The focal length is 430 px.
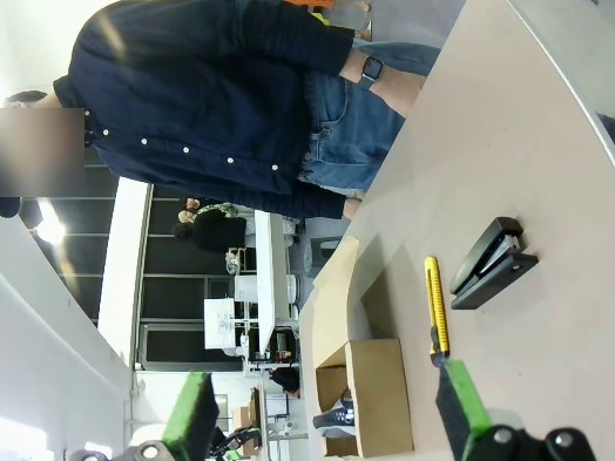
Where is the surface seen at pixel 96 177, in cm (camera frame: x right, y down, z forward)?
(-327.3, -85.6, 602.4)

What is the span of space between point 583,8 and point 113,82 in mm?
1437

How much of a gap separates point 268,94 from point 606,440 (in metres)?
0.717

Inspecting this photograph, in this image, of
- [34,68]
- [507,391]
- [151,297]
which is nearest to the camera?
[507,391]

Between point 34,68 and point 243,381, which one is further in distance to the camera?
point 243,381

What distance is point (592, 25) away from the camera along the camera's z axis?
1.067 m

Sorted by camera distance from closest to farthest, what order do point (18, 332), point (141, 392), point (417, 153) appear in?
1. point (417, 153)
2. point (18, 332)
3. point (141, 392)

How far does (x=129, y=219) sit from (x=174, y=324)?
1809 mm

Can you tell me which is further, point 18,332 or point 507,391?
point 18,332

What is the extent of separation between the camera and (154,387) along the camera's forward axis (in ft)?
18.643

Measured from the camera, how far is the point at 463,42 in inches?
18.57

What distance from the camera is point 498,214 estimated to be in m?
0.419

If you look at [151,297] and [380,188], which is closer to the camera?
[380,188]

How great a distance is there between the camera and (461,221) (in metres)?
0.488

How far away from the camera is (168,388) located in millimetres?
5716

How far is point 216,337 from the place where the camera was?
4995 millimetres

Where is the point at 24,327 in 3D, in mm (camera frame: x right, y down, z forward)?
(-2123, 699, 2616)

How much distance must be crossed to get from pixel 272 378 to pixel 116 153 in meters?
4.773

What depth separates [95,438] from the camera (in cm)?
382.1

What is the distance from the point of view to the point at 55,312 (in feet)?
10.627

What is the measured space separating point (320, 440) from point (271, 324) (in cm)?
103.2

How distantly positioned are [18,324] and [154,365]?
356.4 cm

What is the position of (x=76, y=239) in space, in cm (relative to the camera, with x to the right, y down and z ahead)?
(-360.5, 10.8, 596.5)
